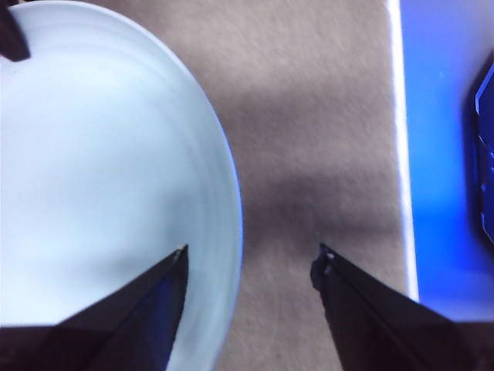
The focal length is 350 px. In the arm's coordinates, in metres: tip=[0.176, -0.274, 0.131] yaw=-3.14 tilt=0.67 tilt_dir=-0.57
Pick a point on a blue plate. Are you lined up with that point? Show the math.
Blue plate: pixel (101, 178)
Going straight down, the gripper lands at: (361, 229)
Offset right in the picture ≈ -0.110 m
Offset up in the picture ≈ 0.033 m
Picture right, in the arm's axes = (cos(yaw), sin(yaw)) = (cos(-3.14), sin(-3.14)) = (-1.000, -0.002)
Picture up, in the arm's axes = (-sin(yaw), cos(yaw)) = (0.002, -1.000)
Move = offset right * picture right + offset up * picture up = -0.110 * (-1.000, -0.002) + 0.033 * (0.002, -1.000) = (0.110, -0.033) m
New position = tip + move = (0.176, -0.274) + (0.110, -0.033) = (0.286, -0.307) m
Distance to move = sqrt(0.110^2 + (-0.033)^2) = 0.115 m
Lined up (within 0.02 m)? 0.115 >= 0.02, so no
